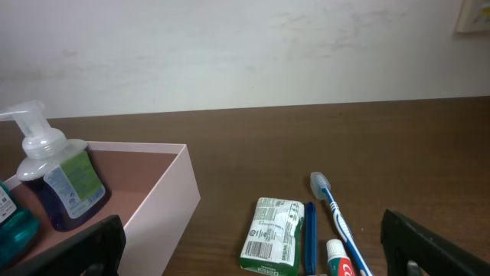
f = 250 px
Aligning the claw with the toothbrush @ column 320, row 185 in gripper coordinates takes 3.9 inches to the right and 4.8 inches down.
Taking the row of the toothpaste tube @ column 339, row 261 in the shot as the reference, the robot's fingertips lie above it.
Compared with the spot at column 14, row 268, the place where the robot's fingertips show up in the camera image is higher.
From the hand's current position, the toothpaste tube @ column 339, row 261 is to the right.
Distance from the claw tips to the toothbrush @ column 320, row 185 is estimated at 10.0 inches.
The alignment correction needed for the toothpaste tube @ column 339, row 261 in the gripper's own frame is 3.5 inches to the right and 5.1 inches down.
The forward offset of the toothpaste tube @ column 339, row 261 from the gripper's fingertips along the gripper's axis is 3.5 inches.
